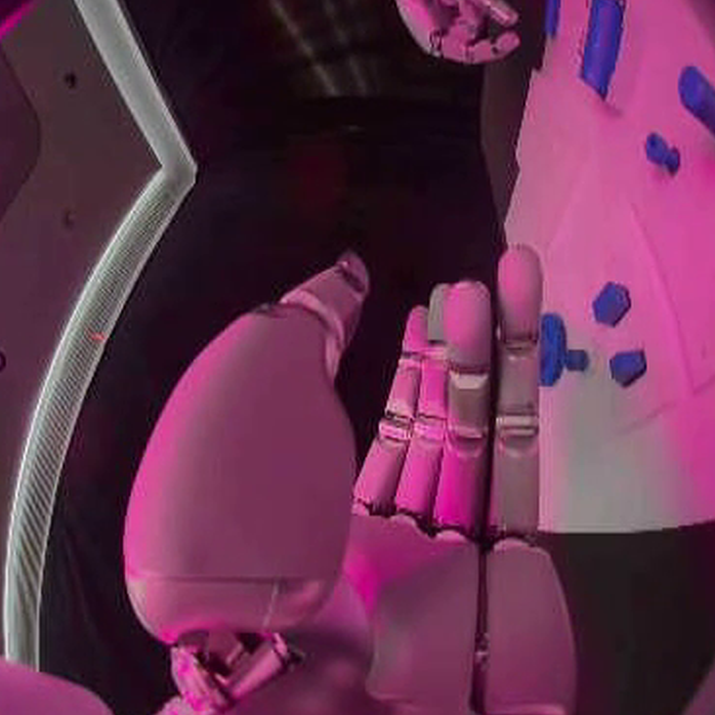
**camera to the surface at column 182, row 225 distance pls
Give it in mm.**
1113 mm

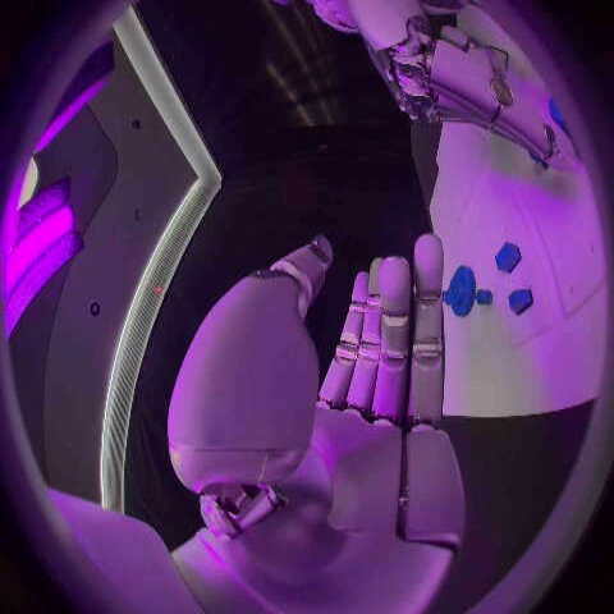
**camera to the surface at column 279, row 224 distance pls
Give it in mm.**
876 mm

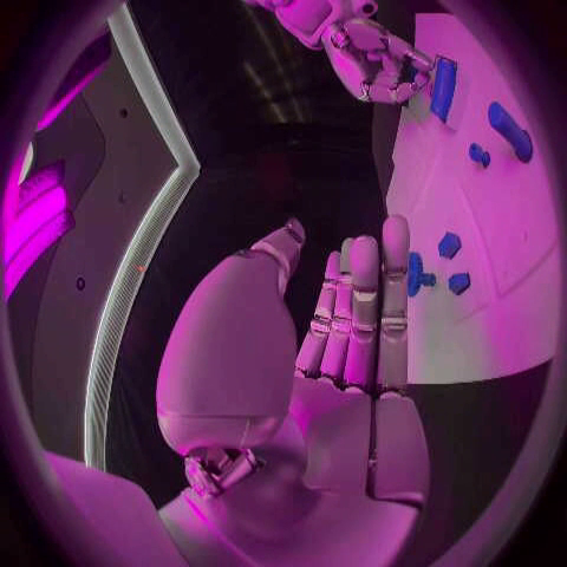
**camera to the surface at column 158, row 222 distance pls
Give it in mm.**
1109 mm

